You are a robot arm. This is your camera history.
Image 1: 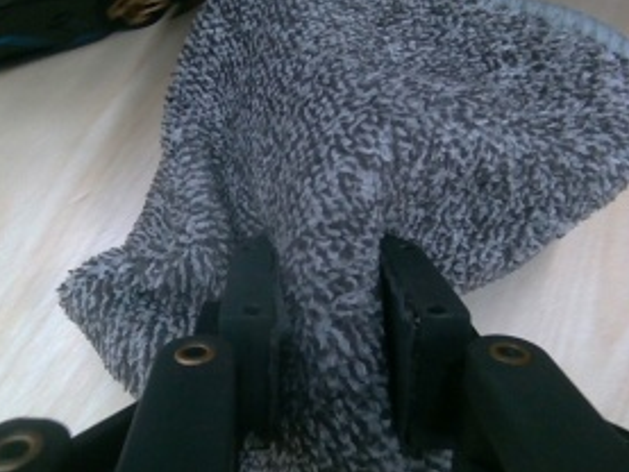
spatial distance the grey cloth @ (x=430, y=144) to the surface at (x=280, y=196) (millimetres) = 29
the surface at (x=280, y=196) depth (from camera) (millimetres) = 93
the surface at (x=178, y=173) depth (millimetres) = 105
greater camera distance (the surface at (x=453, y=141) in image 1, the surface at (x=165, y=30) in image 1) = surface at (x=165, y=30) in image 1
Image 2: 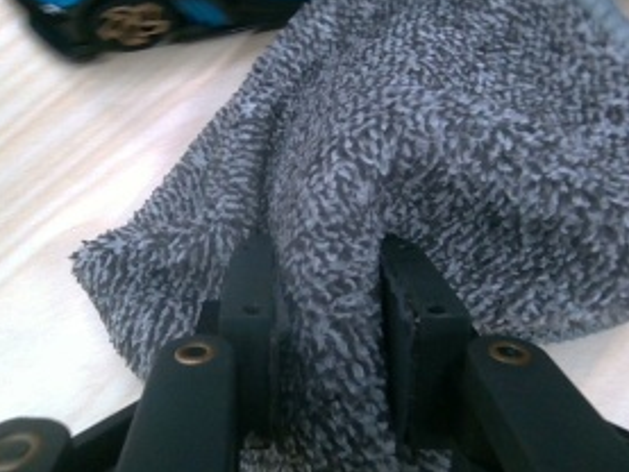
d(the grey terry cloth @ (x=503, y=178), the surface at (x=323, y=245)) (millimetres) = 34
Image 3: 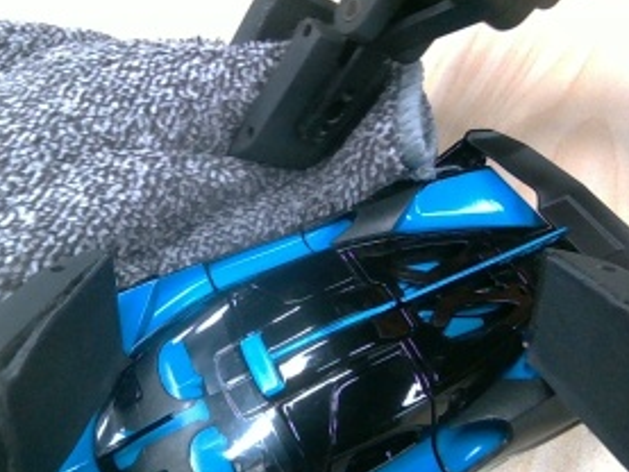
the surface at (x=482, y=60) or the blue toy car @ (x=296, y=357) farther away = surface at (x=482, y=60)
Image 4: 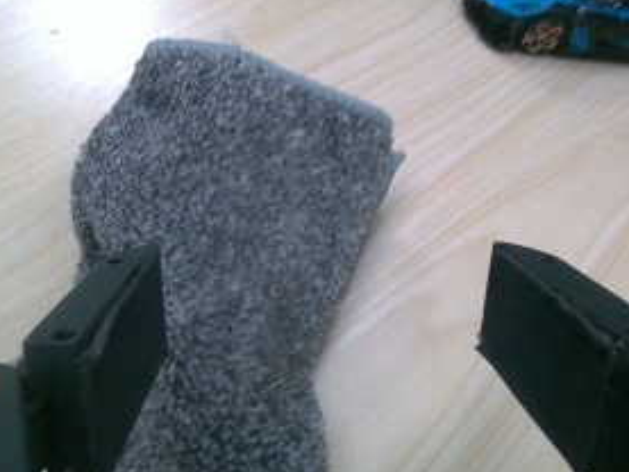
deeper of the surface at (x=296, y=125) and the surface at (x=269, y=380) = surface at (x=296, y=125)
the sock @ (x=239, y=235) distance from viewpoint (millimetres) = 135
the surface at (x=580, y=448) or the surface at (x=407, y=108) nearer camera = surface at (x=580, y=448)
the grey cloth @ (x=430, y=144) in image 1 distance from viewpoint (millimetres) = 92
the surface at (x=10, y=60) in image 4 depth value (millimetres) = 215
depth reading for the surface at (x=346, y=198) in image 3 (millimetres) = 120
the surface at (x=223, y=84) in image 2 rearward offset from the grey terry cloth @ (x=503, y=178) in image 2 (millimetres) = 49
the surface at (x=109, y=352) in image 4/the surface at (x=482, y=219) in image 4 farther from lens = surface at (x=482, y=219) in image 4
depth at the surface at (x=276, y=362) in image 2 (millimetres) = 76
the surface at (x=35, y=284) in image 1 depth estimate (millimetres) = 122
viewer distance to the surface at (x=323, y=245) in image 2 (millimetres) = 83
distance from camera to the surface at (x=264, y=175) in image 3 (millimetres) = 123
